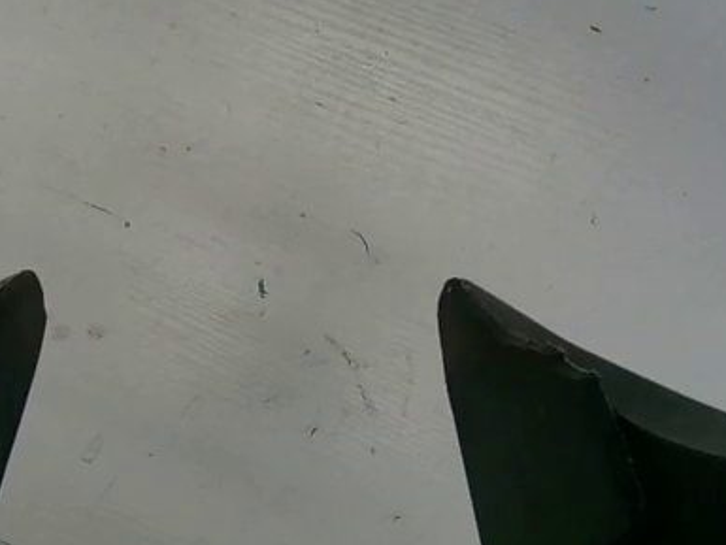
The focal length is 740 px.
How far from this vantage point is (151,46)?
0.285 meters

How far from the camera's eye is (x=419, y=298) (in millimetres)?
308

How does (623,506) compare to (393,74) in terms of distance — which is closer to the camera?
(623,506)

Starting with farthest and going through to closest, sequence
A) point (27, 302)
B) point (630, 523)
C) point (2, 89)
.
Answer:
point (2, 89)
point (27, 302)
point (630, 523)

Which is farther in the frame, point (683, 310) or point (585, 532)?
point (683, 310)

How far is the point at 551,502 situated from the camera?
98 mm

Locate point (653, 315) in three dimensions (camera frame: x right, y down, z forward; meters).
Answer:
(0.115, 0.017, 0.312)

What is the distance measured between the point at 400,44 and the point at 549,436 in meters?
0.222

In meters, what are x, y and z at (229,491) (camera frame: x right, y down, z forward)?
(-0.058, 0.093, 0.319)

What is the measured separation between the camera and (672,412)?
0.087 metres

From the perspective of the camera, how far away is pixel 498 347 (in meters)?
0.117

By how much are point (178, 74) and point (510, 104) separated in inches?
5.23

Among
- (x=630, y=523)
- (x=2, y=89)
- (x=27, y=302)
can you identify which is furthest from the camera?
(x=2, y=89)

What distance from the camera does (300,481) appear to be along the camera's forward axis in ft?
1.048

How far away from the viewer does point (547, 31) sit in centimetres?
29.1

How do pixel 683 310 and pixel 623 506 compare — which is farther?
pixel 683 310

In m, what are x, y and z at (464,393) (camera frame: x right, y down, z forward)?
(0.018, 0.021, 0.137)

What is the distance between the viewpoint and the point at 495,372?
0.119 metres

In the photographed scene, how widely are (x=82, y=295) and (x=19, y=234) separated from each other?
37 mm

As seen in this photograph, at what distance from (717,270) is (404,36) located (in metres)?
0.154

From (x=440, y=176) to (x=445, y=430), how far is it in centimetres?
10.5

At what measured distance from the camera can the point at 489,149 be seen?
0.979ft

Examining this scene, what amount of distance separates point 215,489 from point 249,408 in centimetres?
3.9
